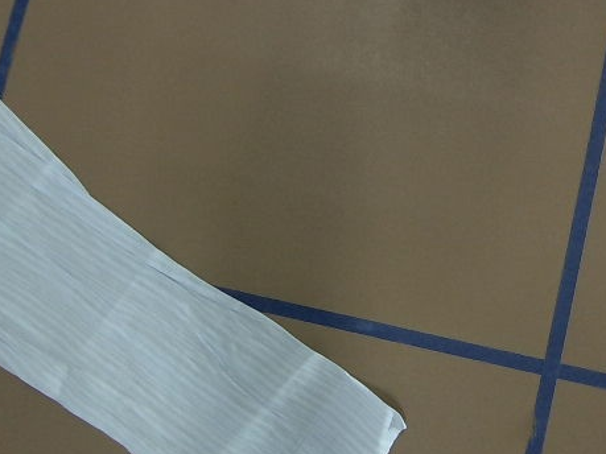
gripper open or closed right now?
Can't tell, the gripper isn't visible in this photo.
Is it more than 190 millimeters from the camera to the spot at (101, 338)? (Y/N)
Y
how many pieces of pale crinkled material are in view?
There is one, at the lower left.
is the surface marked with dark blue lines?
Yes, it is.
